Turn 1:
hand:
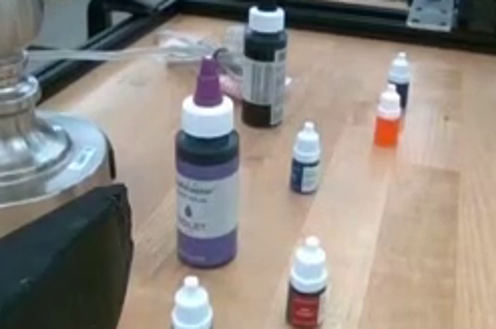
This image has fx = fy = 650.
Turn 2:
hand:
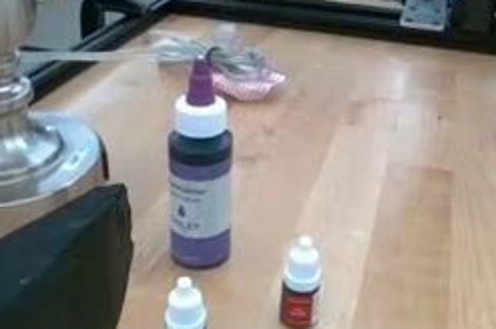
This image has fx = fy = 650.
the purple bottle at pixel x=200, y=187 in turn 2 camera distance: 0.339 m.
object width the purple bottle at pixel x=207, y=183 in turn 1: 0.033 m.
